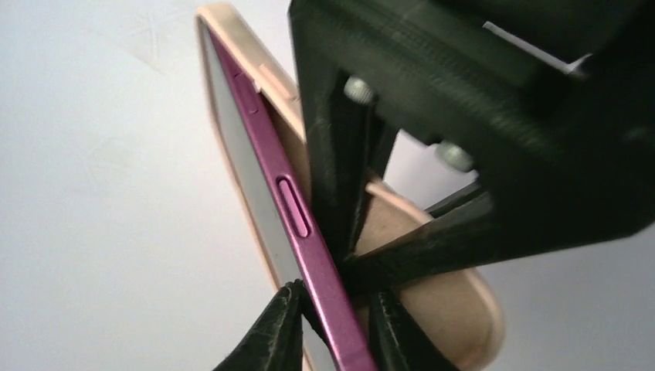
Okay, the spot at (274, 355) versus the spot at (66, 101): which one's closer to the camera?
It's the spot at (274, 355).
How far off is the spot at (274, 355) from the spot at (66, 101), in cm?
Approximately 51.0 centimeters.
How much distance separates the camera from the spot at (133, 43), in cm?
The camera is 41.6 centimeters from the spot at (133, 43).
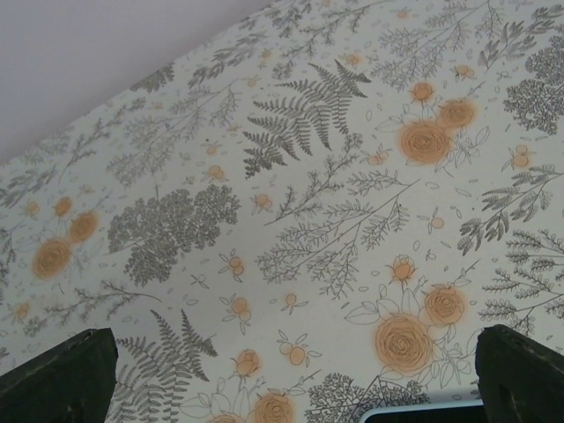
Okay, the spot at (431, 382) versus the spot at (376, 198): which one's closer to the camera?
It's the spot at (431, 382).
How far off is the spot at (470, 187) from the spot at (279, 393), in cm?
Approximately 22.0 centimeters.
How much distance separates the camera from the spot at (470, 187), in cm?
The camera is 30.9 centimeters from the spot at (470, 187).
